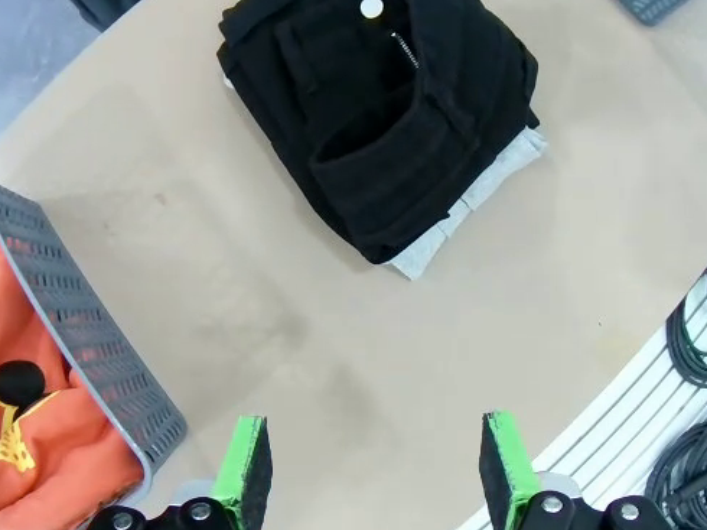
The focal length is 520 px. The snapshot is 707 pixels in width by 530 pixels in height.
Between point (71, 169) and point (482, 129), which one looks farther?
point (71, 169)

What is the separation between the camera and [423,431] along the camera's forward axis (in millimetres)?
443

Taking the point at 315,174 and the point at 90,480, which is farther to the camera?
the point at 90,480

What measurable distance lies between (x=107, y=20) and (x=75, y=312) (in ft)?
1.637

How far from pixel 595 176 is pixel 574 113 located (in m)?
0.065

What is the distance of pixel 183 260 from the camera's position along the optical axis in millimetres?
447

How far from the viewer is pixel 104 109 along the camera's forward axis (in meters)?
0.454

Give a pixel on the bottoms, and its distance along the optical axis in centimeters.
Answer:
(378,111), 35.6 centimeters

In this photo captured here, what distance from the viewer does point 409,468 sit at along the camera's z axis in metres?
0.441

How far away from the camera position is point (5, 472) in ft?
0.949

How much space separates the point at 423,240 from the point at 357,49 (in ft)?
0.519

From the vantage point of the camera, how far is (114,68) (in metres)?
0.457

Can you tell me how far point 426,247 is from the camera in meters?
0.424

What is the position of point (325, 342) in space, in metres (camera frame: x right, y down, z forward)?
(-0.024, 0.067, 0.445)

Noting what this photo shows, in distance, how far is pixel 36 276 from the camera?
35.1cm

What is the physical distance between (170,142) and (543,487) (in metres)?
0.442

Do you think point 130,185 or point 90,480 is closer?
point 90,480

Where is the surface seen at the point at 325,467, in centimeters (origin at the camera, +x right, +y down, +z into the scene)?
(-2.5, 17.9, 43.9)
